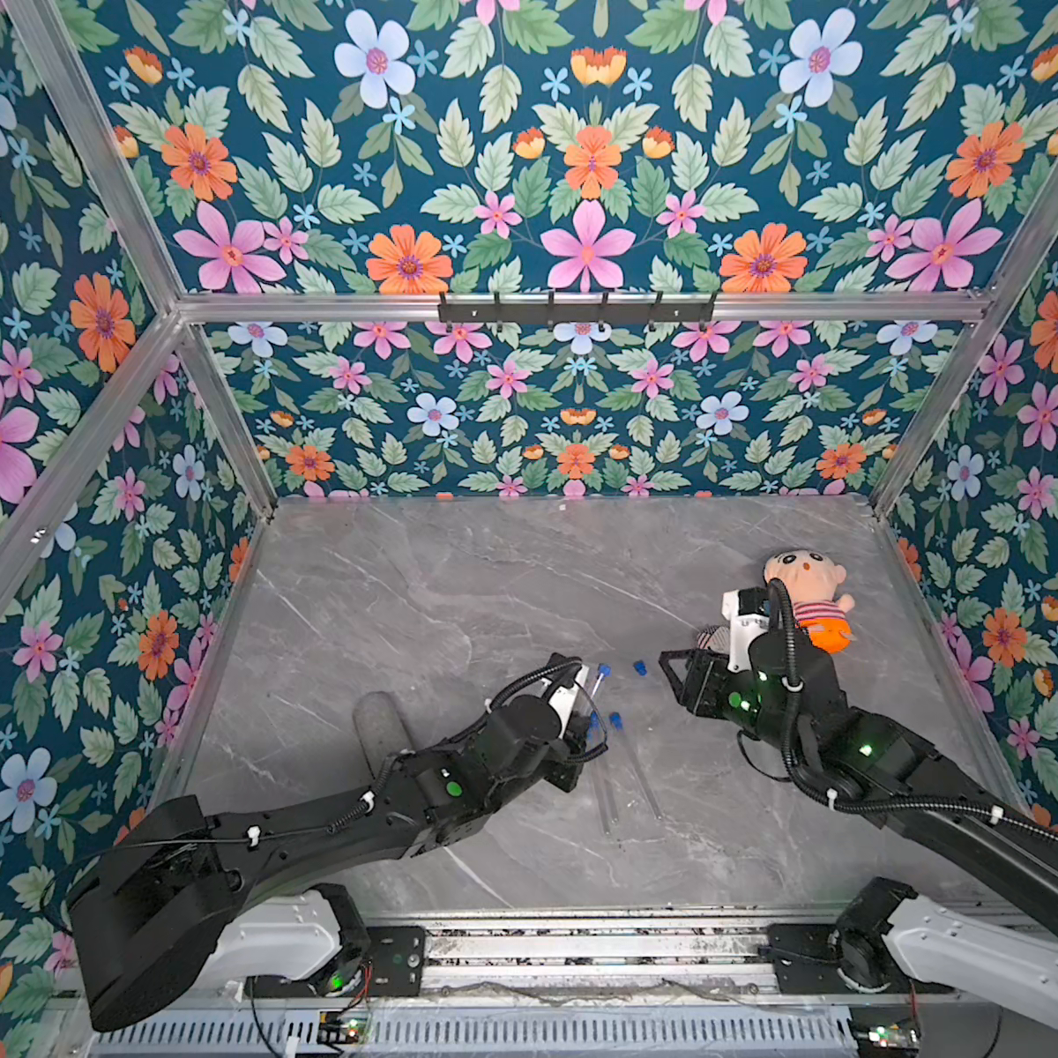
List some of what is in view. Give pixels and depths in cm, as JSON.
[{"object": "grey oval stone", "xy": [381, 728], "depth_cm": 91.0}, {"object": "metal hook rail", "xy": [498, 313], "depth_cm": 94.2}]
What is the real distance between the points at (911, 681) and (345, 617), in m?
0.899
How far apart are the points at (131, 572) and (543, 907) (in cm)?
71.3
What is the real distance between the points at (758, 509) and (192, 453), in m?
0.997
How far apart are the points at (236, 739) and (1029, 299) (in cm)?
129.0
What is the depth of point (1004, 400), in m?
0.954
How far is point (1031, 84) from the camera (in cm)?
75.5
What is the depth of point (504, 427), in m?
1.146
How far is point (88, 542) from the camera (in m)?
0.812
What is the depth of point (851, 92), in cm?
75.7
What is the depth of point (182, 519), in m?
1.023
